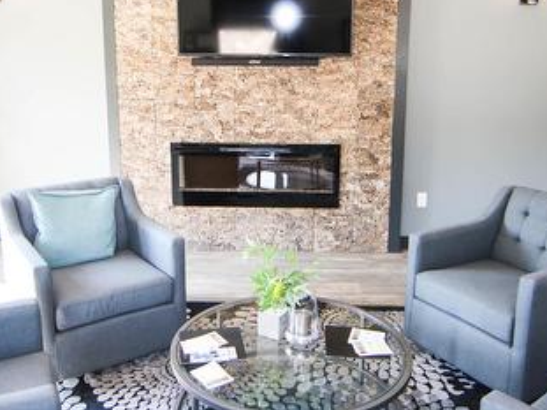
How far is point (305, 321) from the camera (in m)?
2.281
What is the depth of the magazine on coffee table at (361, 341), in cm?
230.3
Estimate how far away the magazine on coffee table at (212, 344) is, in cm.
226.6
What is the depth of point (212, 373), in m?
2.070
